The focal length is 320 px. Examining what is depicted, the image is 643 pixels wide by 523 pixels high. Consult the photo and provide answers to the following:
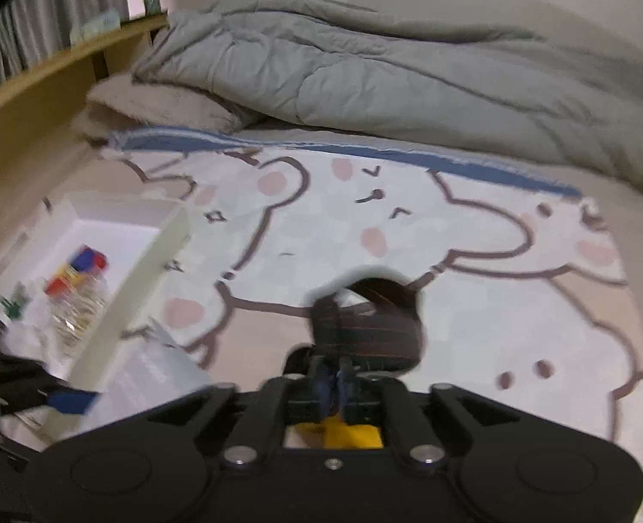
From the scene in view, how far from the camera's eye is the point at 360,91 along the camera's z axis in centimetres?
55.3

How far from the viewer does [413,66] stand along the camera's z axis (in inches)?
21.31

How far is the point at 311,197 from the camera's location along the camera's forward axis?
40.9cm

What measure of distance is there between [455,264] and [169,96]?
640 mm

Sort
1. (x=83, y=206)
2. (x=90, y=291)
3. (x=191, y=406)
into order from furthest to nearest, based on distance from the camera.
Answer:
1. (x=83, y=206)
2. (x=90, y=291)
3. (x=191, y=406)

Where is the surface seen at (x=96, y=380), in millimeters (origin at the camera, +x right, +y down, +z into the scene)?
(-221, 109, 238)

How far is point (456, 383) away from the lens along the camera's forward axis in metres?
0.23

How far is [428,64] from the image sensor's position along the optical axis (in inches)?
21.03

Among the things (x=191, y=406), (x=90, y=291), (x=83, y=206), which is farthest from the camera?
(x=83, y=206)

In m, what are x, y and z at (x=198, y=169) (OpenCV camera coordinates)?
(-0.204, -0.155, 0.491)

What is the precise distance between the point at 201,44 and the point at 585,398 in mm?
844

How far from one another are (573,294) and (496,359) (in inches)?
5.61

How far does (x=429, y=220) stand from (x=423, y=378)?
203mm

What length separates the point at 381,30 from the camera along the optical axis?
0.67m

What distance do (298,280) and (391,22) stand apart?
2.487ft

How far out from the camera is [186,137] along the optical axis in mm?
558

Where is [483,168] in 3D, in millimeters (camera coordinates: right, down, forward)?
(255, -153, 450)

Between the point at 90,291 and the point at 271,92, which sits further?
the point at 271,92

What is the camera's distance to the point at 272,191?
426 mm

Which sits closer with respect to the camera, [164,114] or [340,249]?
[340,249]

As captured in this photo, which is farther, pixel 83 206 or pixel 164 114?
pixel 164 114

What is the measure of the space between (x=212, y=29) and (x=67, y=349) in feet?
2.24

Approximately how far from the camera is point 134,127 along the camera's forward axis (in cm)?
58.6
